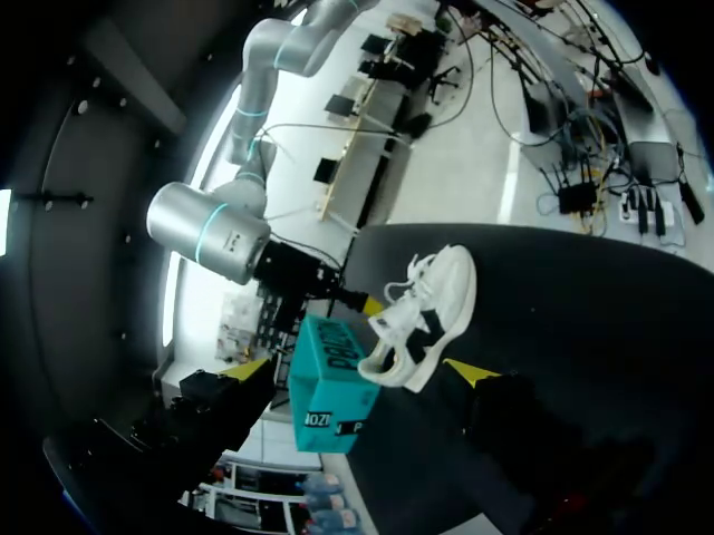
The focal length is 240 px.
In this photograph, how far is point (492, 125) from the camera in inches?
52.67

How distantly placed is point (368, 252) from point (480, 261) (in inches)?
21.09

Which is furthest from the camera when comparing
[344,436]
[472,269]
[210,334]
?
[210,334]

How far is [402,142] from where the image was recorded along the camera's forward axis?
2.706 m

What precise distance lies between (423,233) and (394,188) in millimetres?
2475

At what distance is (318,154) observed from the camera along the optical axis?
296.1 centimetres

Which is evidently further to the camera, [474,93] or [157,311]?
[157,311]

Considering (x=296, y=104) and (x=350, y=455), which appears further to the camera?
(x=296, y=104)

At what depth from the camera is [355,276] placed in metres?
0.933

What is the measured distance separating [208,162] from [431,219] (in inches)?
110.95

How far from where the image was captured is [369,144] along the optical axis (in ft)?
10.473

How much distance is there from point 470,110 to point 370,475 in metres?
2.558

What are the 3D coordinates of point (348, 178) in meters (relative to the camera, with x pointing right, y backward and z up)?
(-0.131, -3.225, 1.373)

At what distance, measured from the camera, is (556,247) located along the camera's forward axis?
0.755 feet

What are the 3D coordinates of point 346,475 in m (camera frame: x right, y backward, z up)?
(-0.120, -1.815, -2.142)

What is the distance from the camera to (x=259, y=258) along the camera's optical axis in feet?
0.954

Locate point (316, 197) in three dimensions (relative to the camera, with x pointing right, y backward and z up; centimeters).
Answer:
(-56.7, -307.9, 103.8)

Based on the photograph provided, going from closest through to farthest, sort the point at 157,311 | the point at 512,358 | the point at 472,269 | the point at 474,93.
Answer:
1. the point at 512,358
2. the point at 472,269
3. the point at 474,93
4. the point at 157,311

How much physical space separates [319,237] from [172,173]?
232.6cm

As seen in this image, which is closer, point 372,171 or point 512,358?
point 512,358

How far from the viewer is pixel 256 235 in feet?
0.916

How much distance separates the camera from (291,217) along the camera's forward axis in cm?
304.5

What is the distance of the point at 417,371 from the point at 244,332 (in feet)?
11.053
